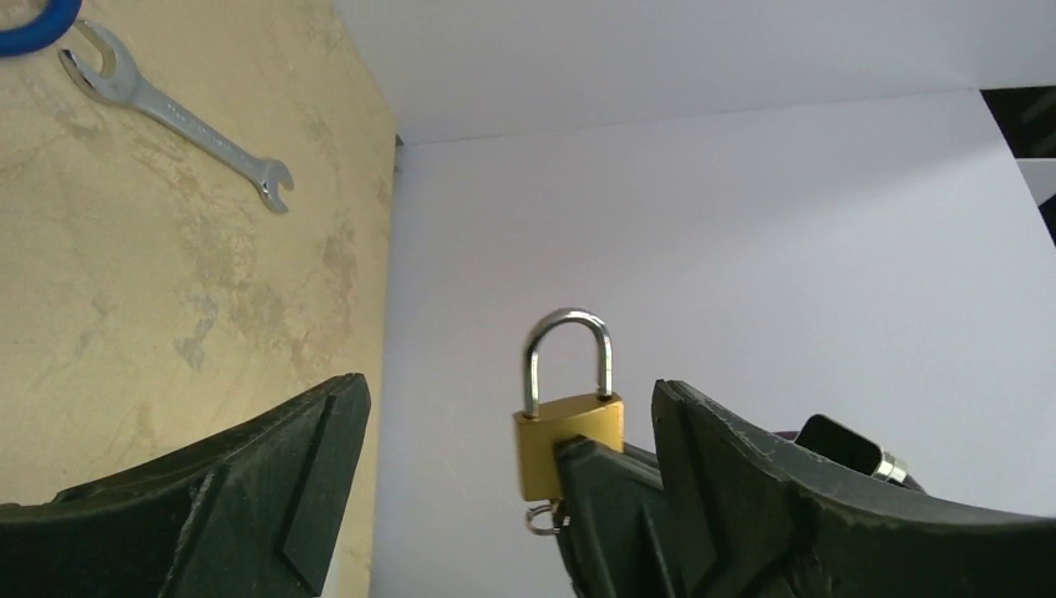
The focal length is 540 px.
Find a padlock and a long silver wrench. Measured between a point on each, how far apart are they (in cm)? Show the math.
Padlock: pixel (552, 422), depth ≈ 17.2 cm
Long silver wrench: pixel (115, 86), depth ≈ 32.1 cm
Gap in the image plane ≈ 31.1 cm
Depth gap = 32.1 - 17.2 = 14.9 cm
Total distance = √(gap in the image plane² + depth gap²) = √(31.1² + 14.9²) = 34.5 cm
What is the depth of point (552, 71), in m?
0.77
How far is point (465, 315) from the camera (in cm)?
79.4
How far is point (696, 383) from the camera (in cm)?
72.7
